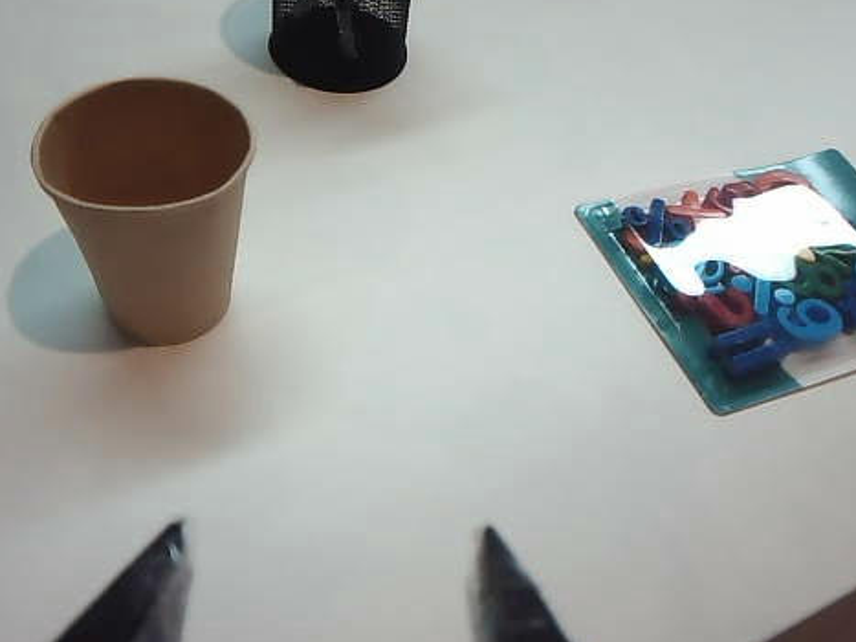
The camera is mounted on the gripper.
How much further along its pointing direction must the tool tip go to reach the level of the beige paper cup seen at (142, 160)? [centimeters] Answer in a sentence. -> That'd be 25.0 centimeters.
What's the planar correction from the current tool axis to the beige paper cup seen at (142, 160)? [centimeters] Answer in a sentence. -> The gripper should go 10.5 centimeters left and 6.4 centimeters down.
